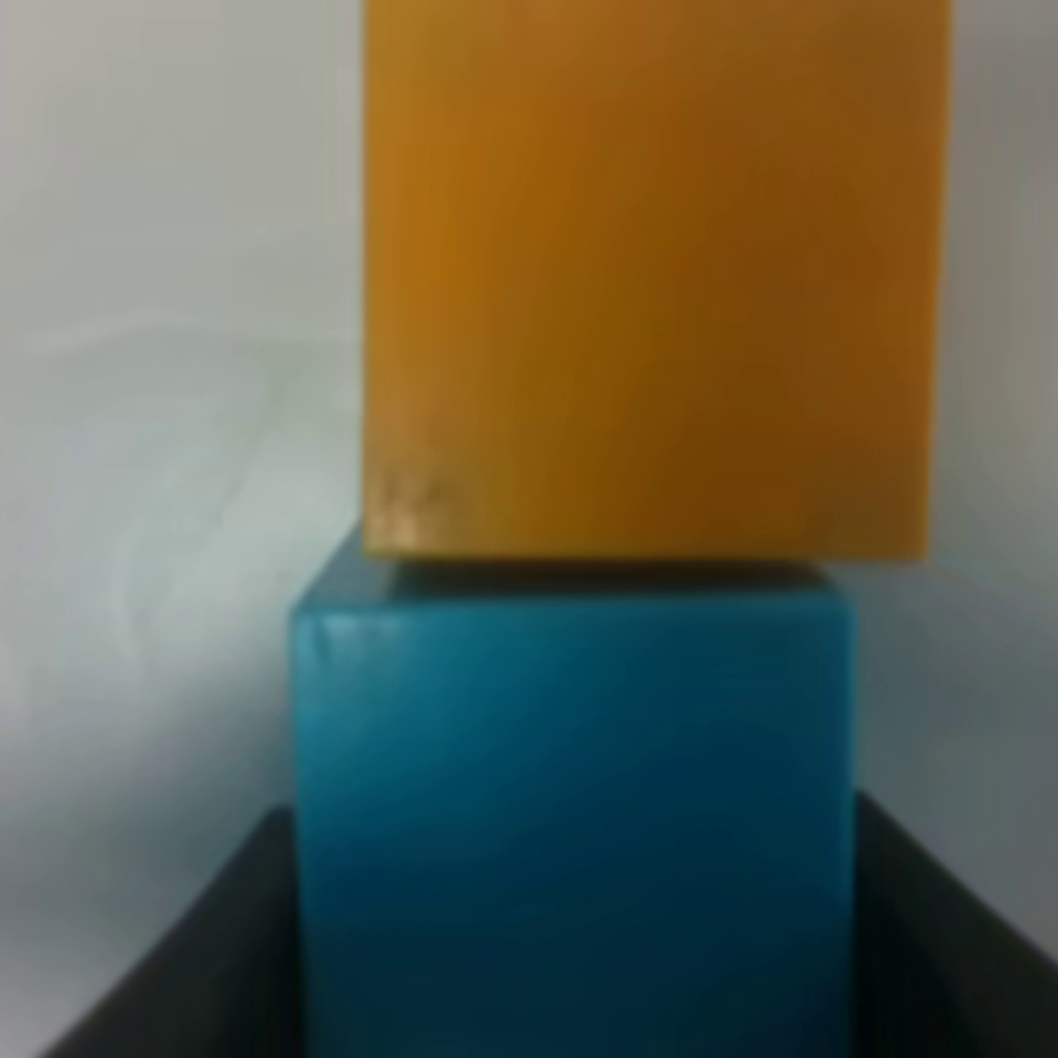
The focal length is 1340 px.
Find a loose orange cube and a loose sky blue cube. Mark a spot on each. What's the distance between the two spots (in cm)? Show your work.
Loose orange cube: at (653, 263), depth ≈ 9.2 cm
Loose sky blue cube: at (571, 816), depth ≈ 9.9 cm
Difference in the image plane ≈ 4.0 cm
Depth difference = 9.9 - 9.2 = 0.7 cm
Straight-line distance = √(difference in the image plane² + depth difference²) = √(4.0² + 0.7²) = 4.1 cm
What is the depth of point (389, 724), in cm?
9.8
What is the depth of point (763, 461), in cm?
9.3
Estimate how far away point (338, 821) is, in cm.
10.0
